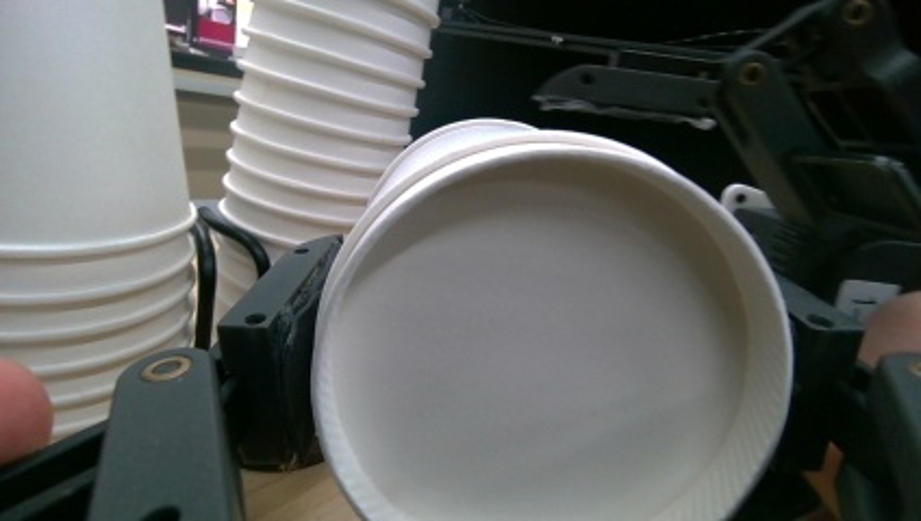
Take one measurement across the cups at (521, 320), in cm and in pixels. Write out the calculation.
Physical size ≈ 7.2 cm
Edge pixels: (318, 320), (787, 320)
Size in the image = 787 - 318 = 469 px
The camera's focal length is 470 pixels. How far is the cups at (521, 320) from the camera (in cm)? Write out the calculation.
Depth = focal length · physical size / size in the image = 470 · 7.2 / 469 = 7.2 cm
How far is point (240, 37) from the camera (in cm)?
182.0
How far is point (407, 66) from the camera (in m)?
0.21
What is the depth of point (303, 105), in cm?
20.0
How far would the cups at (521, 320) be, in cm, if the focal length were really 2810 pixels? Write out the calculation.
Depth = focal length · physical size / size in the image = 2810 · 7.2 / 469 = 43.1 cm
